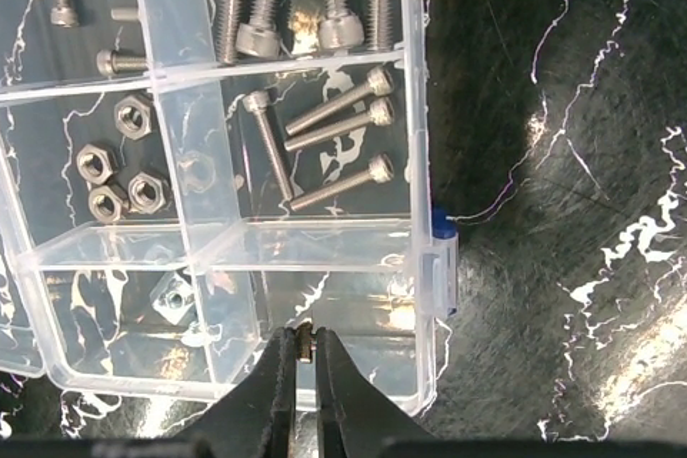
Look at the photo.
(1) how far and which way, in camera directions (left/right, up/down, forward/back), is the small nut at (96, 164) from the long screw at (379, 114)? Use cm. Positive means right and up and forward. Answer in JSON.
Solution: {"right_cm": -9.7, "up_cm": -0.8, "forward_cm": 3.6}
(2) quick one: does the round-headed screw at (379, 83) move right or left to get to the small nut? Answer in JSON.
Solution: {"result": "left"}
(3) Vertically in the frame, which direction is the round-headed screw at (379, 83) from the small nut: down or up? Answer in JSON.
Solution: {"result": "up"}
